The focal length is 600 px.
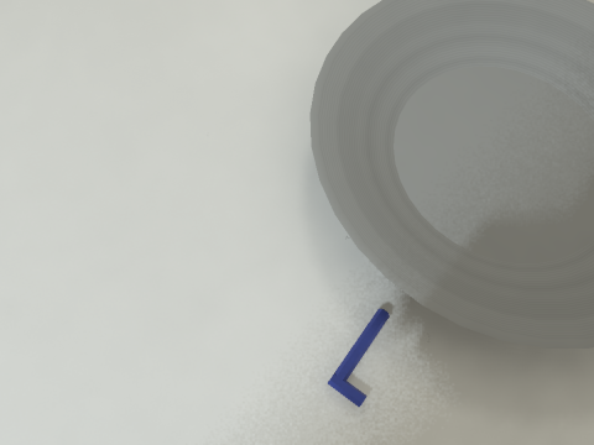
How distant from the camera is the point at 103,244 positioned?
0.218 metres

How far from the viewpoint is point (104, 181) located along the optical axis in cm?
22.9

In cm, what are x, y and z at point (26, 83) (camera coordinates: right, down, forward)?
(-11.1, -5.7, 24.4)

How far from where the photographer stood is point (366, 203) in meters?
0.218

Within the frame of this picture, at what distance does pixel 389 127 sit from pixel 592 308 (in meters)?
0.101

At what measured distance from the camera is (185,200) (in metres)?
0.228

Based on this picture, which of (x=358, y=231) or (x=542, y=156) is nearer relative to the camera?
(x=358, y=231)

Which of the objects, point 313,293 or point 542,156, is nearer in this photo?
point 313,293

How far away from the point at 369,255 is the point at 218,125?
8.6 cm

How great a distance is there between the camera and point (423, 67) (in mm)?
256

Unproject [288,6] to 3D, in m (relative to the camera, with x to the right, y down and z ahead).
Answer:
(-0.004, -0.099, 0.273)

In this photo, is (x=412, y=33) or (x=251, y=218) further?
(x=412, y=33)

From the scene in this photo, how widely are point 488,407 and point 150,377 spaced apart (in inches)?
4.57

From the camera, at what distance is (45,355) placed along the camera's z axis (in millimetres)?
200

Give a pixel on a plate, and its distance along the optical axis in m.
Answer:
(510, 165), 0.243 m

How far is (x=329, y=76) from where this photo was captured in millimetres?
234

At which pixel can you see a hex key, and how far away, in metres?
(354, 359), 0.205 metres

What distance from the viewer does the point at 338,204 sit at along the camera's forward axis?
0.210 m

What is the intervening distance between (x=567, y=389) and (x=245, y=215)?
131 millimetres
